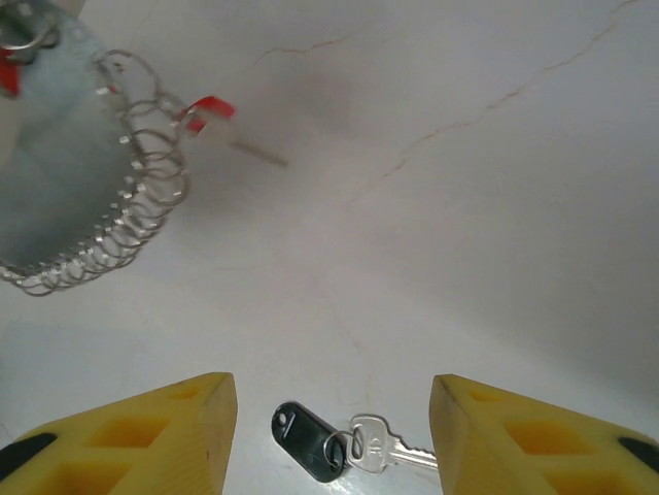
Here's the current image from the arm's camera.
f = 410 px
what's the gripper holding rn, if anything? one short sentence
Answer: The gripper doesn't appear to be holding anything.
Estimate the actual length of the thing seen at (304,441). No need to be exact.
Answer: Physically, the thing seen at (304,441) is about 48 millimetres in length.
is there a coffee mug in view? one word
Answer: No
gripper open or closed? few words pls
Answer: It's open
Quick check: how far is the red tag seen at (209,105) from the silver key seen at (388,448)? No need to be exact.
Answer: Between the red tag seen at (209,105) and the silver key seen at (388,448), the distance is 278 millimetres.
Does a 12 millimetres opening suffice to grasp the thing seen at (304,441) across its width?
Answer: No
